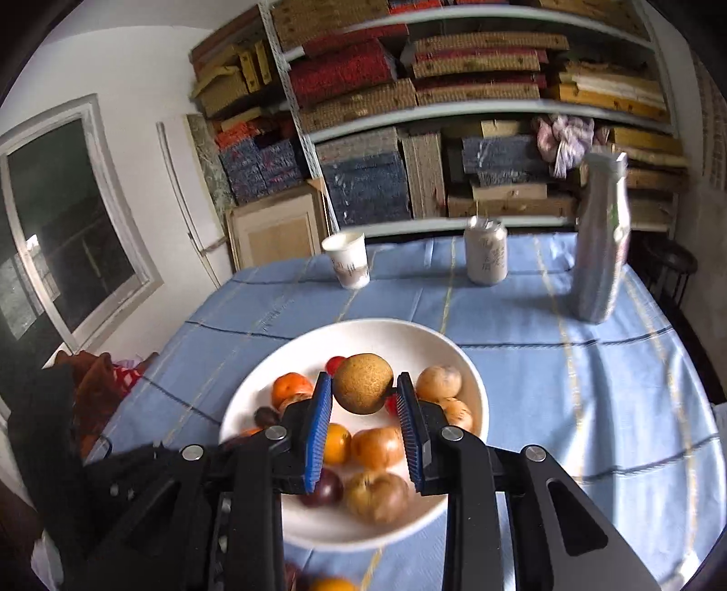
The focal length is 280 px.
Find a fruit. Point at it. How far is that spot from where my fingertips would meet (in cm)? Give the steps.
Where the fingertips would meet: at (367, 387), depth ~ 12.9 cm
Fruit: at (364, 378), depth ~ 11.9 cm
Forward = object depth - fingertip depth = 11.9 - 12.9 = -1.0 cm
Right of the fingertips ~ -0.1 cm
Down from the fingertips ~ -0.7 cm
Straight-line distance = sqrt(forward**2 + right**2 + down**2) = sqrt((-1.0)**2 + (-0.1)**2 + (-0.7)**2) = 1.2 cm
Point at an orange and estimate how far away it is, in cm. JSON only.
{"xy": [291, 384], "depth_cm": 26.2}
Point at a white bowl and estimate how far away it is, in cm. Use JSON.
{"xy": [410, 348], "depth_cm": 30.5}
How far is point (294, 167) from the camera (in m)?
1.297
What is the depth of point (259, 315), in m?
0.489
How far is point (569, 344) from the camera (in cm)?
26.1
